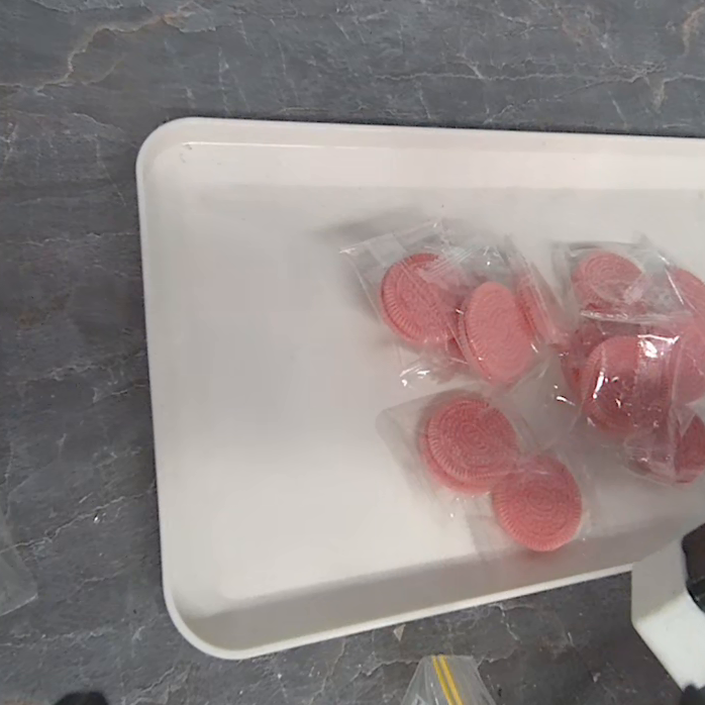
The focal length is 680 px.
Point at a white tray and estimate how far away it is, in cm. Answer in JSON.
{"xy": [304, 541], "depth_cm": 29.1}
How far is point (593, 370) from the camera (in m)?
0.343
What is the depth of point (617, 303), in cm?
36.1
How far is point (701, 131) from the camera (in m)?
0.464
